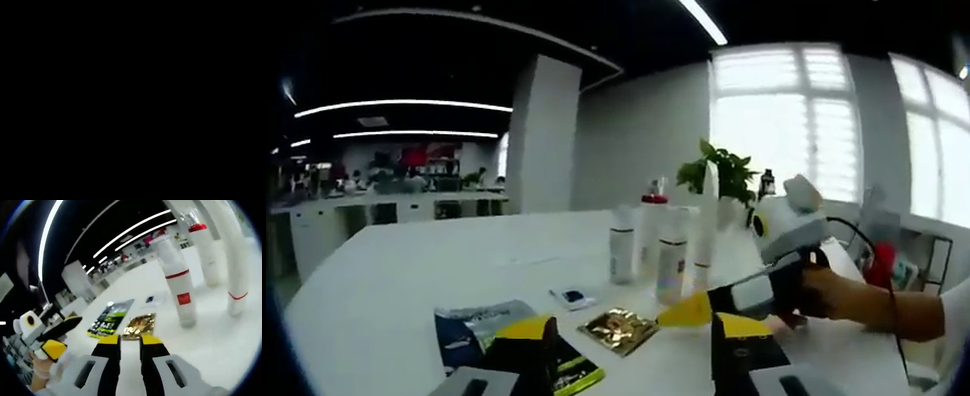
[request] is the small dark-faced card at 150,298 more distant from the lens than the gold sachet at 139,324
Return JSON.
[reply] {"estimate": true}
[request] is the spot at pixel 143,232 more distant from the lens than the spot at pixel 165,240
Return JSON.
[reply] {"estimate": true}
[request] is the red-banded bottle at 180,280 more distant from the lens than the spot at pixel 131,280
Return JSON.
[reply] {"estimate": false}
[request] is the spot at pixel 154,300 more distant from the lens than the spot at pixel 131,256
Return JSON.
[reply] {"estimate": false}
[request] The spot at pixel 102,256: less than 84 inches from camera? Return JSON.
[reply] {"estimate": false}
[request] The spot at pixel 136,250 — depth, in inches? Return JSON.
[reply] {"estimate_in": 177.3}
